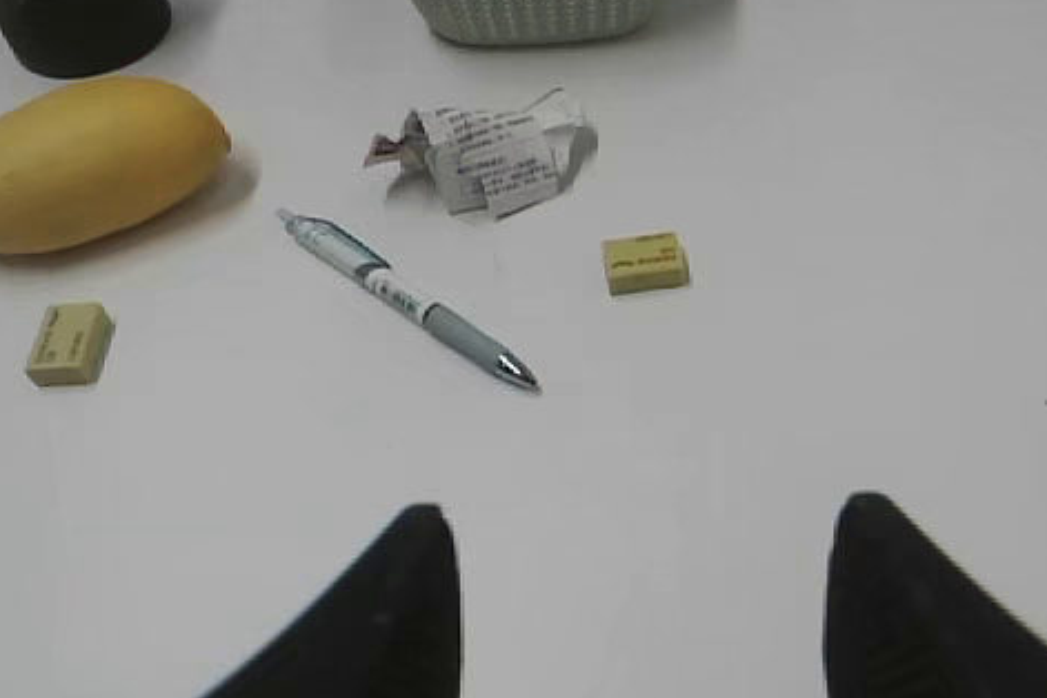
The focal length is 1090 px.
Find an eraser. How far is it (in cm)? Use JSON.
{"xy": [72, 341], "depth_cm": 42.1}
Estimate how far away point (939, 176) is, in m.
0.483
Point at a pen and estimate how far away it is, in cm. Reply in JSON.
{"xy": [330, 241], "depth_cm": 45.5}
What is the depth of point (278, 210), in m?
0.473
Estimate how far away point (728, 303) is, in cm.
44.0
